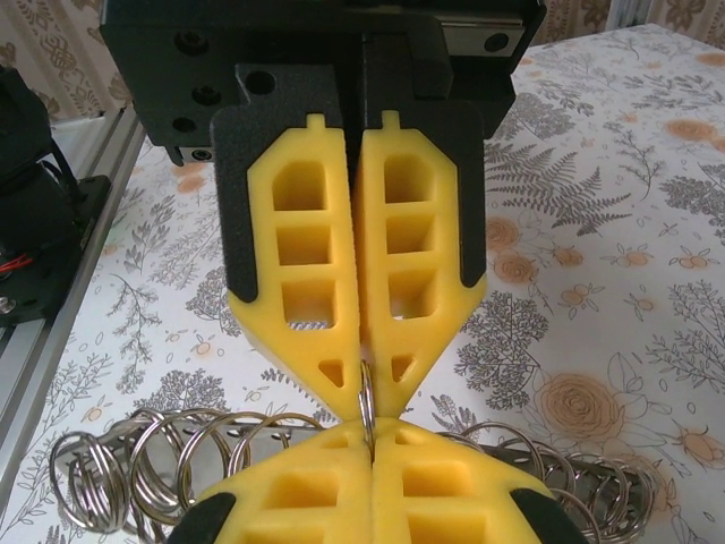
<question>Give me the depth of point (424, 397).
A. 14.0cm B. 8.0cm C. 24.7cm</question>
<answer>C</answer>
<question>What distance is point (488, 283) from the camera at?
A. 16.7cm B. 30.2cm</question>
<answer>B</answer>
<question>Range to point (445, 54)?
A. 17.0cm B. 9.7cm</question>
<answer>B</answer>
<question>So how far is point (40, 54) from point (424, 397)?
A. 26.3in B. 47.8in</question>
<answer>A</answer>
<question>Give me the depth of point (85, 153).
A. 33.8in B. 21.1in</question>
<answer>B</answer>
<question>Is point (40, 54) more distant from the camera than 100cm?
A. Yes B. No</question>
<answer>B</answer>
